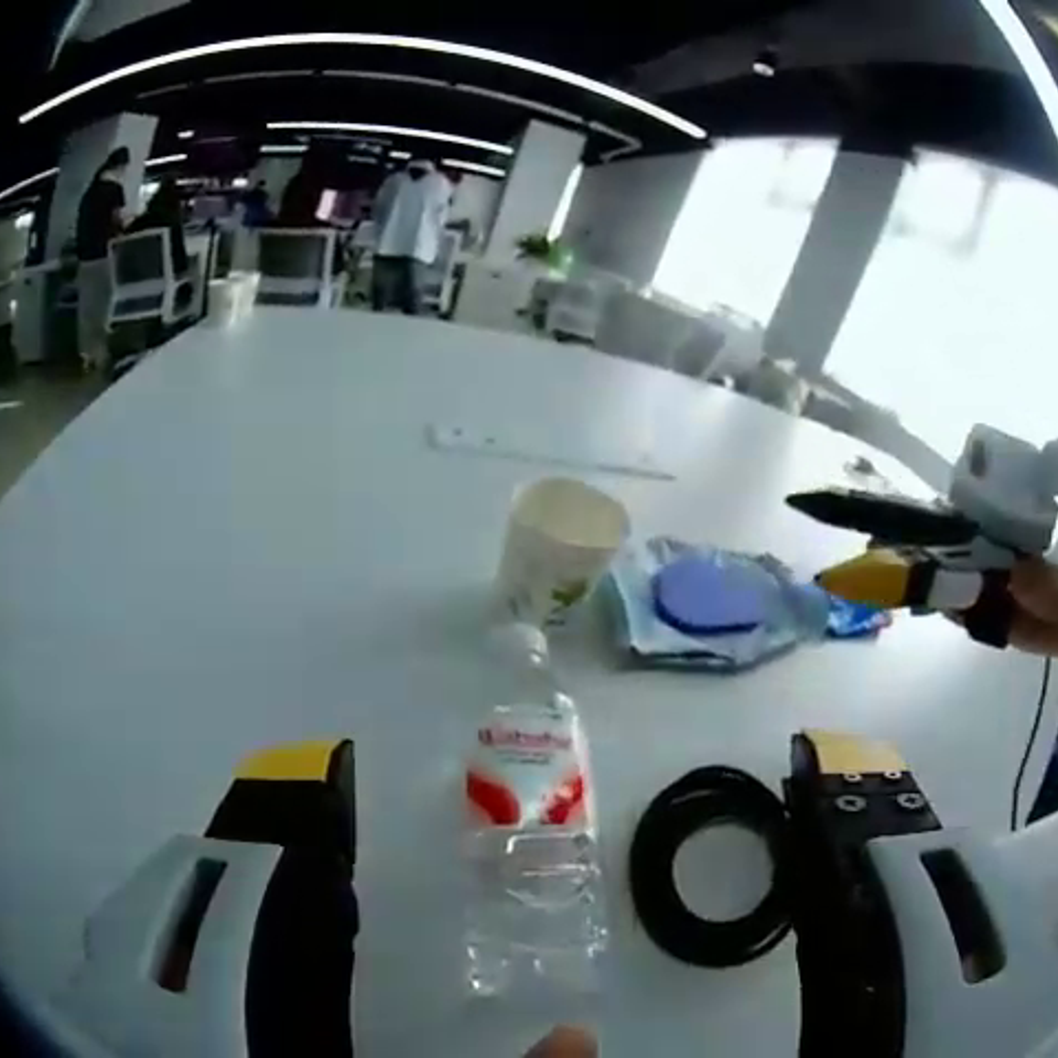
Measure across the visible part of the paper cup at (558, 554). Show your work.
Real span: about 5.8 cm
Edge pixels: (507, 529), (599, 575)
Span in pixels = sqrt((599 - 507)^2 + (575 - 529)^2) = 103 px
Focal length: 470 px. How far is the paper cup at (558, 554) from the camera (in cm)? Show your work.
Depth = focal length * real span / span in pixels = 470 * 5.8 / 103 = 26.5 cm
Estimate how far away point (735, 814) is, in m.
0.21
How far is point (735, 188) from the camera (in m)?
2.88
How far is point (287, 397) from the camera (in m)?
0.44
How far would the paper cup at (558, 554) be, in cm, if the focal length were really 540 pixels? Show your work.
Depth = focal length * real span / span in pixels = 540 * 5.8 / 103 = 30.4 cm
